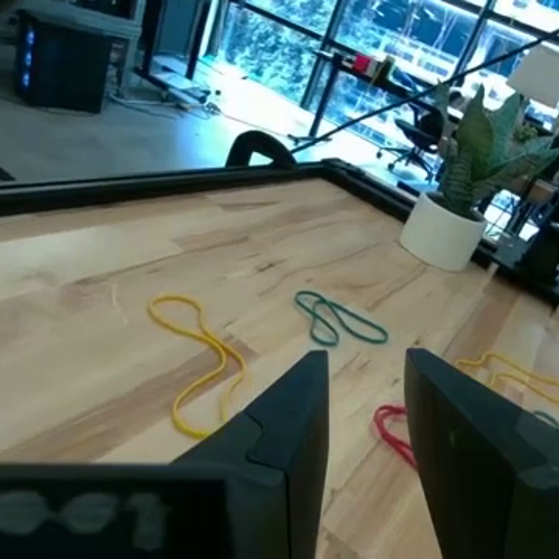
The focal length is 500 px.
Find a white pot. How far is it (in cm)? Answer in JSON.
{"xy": [441, 235], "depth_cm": 64.7}
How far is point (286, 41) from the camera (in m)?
3.979
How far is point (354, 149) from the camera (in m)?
4.145
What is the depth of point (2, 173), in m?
2.218
